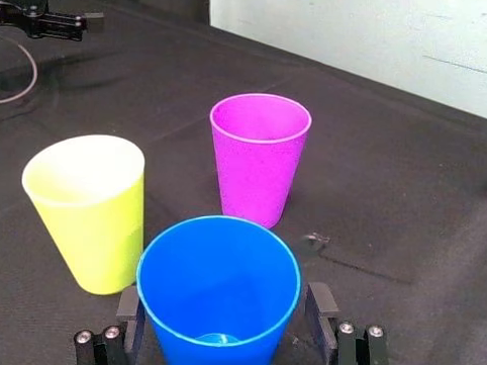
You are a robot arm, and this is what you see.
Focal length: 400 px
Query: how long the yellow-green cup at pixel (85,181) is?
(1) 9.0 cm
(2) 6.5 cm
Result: (1) 9.0 cm
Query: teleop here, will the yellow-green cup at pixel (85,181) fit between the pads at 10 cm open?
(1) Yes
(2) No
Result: (1) Yes
